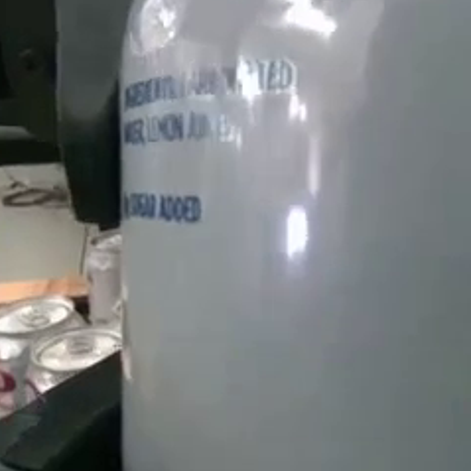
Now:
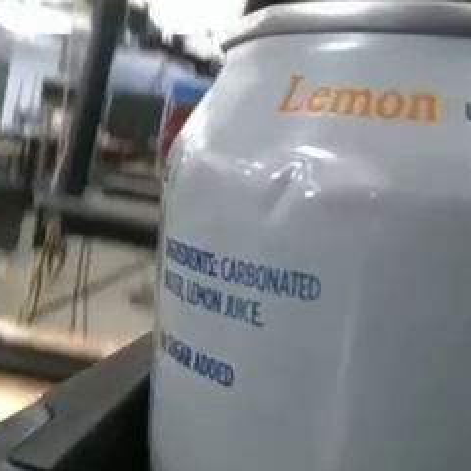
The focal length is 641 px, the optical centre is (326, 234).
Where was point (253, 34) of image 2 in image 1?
moved
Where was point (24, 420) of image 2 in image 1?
on the gripper
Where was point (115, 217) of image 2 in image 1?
out of view
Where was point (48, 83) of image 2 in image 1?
out of view
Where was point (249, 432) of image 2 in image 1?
moved
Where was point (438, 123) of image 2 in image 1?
moved
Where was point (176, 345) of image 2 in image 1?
on the gripper
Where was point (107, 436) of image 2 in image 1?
on the gripper
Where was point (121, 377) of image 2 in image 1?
on the gripper
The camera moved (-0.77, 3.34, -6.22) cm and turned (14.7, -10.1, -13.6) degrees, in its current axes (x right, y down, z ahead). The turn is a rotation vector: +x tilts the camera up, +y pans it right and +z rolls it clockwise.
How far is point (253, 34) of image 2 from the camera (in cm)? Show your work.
Match in image 1: it moved, so can't triangulate
Estimated depth ≈ 6.7 cm
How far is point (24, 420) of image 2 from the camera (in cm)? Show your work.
Match in image 1: it moves with the camera, so can't triangulate
Estimated depth ≈ 6.9 cm
